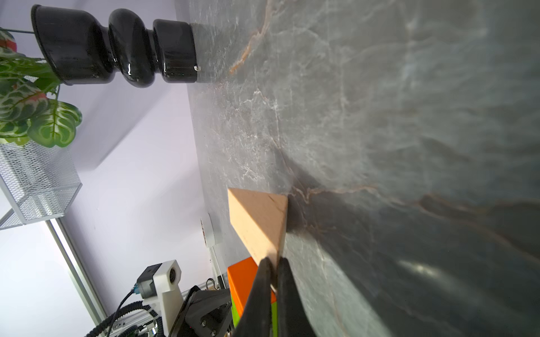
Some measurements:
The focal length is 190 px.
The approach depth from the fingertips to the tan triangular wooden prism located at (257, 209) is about 24 mm.
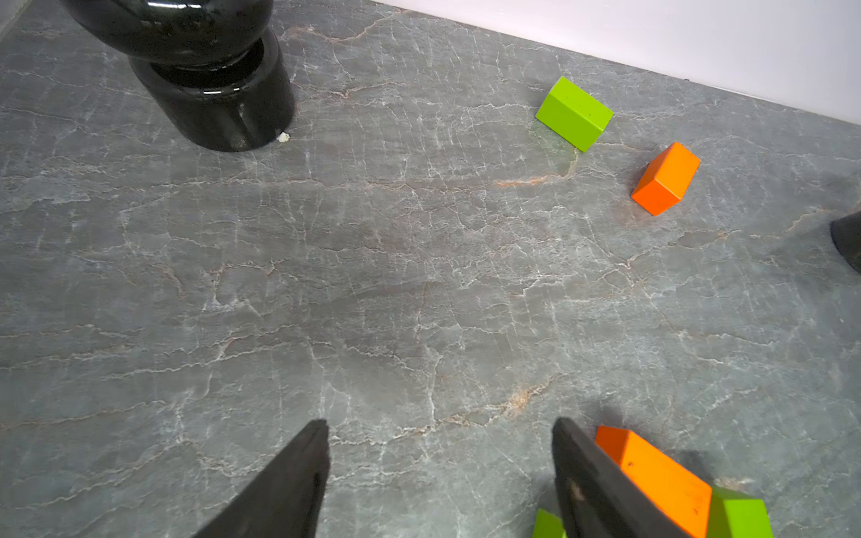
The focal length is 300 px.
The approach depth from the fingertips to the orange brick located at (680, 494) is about 40 mm.
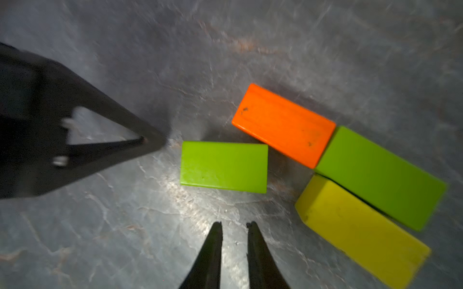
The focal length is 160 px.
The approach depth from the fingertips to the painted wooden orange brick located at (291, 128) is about 29 mm.
